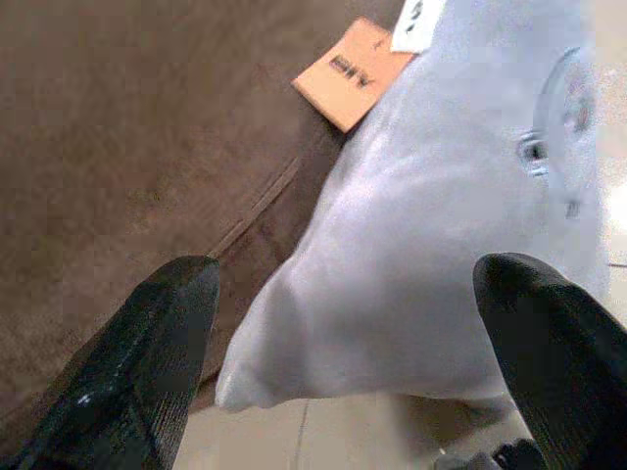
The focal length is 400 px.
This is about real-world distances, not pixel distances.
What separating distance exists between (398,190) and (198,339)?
0.102m

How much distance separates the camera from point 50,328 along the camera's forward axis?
0.200 meters

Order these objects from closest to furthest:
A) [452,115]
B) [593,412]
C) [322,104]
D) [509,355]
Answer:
[593,412]
[509,355]
[452,115]
[322,104]

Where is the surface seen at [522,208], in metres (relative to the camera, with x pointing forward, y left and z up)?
(0.168, -0.087, 0.012)

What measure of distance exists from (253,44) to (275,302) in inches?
5.12

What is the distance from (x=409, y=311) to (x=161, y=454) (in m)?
0.118

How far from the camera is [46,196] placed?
19.8 cm

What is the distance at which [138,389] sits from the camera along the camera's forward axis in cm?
6.1

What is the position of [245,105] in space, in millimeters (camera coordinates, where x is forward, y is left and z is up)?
(198, 35, 65)

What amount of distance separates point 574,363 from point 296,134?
0.527 ft

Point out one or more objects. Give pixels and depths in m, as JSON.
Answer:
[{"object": "orange tag", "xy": [356, 73], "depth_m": 0.188}]

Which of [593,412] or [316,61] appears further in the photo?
[316,61]

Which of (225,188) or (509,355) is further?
(225,188)

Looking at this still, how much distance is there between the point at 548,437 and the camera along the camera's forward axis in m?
0.074

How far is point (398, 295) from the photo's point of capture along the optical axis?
0.540 feet

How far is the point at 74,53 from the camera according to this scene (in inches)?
8.40

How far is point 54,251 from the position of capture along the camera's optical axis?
0.196 metres

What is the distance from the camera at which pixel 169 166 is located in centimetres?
19.6
